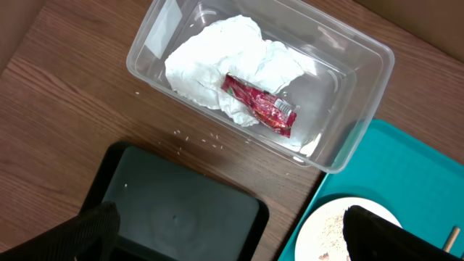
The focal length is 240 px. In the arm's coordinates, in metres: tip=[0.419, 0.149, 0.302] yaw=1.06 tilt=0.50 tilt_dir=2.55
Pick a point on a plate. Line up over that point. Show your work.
Plate: pixel (334, 206)
Where the gripper would land: (224, 159)
Offset right in the image ≈ 0.184 m
Offset up in the image ≈ -0.077 m
Image right, in the arm's axes = (cos(yaw), sin(yaw)) = (cos(1.06), sin(1.06)) = (0.489, 0.872)
Image up, in the arm's axes = (-sin(yaw), cos(yaw)) = (-0.872, 0.489)
Move = offset right × image right + offset up × image up = 0.184 × (0.489, 0.872) + (-0.077) × (-0.872, 0.489) = (0.157, 0.123) m
Goal = tip + move = (0.419, 0.149) + (0.157, 0.123) = (0.576, 0.272) m
Length of the move = √(0.157² + 0.123²) = 0.199 m
Lined up before the move (within 0.02 m)? 0.199 ≥ 0.02, so no
